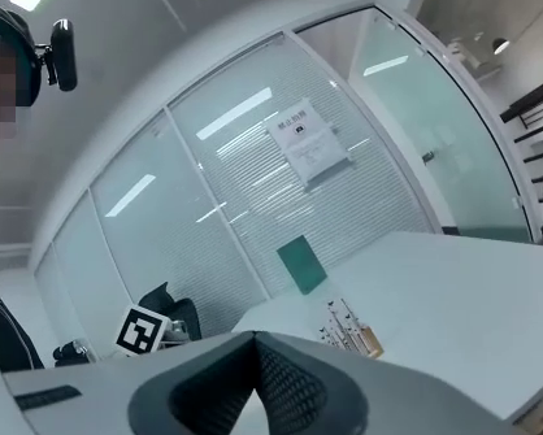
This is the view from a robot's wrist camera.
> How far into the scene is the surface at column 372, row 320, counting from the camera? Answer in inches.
About 16.2 inches.
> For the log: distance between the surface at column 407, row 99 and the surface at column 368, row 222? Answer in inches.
About 41.5 inches.
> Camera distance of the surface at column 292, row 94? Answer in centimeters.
About 122.1 centimeters.
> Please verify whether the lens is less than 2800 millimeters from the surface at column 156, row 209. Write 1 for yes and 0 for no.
1
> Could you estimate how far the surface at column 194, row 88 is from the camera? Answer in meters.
About 1.359 meters.
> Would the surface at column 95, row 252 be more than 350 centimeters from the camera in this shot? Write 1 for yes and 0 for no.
0
